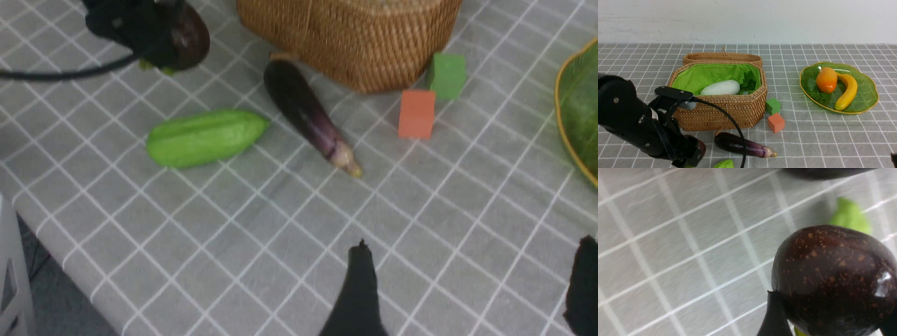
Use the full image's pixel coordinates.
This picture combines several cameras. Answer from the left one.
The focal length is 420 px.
Operator: What's the depth to the green vegetable at (206, 137), in millimetres? Don't use digits.
Robot: Four hundred thirty-two millimetres.
Operator: Pixel (4, 139) and pixel (441, 316): which of them is farther from the lens?
Robot: Pixel (4, 139).
Operator: How far is the green vegetable at (206, 137) from pixel (4, 139), in millimetres? Don't use digits.
Robot: Two hundred fifty-four millimetres.
Operator: Okay, how far behind pixel (556, 249) does pixel (259, 40) sit, in millimetres? Don't use digits.
Robot: One hundred thirty-six millimetres.
Operator: Along the viewing direction, how far away is pixel (563, 30), in millimetres? Don't use digits.
Robot: Five hundred fifty-one millimetres.
Operator: is the camera less than 300 millimetres away from pixel (443, 93)
Robot: Nope.
Operator: How far off is pixel (172, 116) from whoever took this picture, in millimetres? Don't use digits.
Robot: Four hundred ninety-eight millimetres.
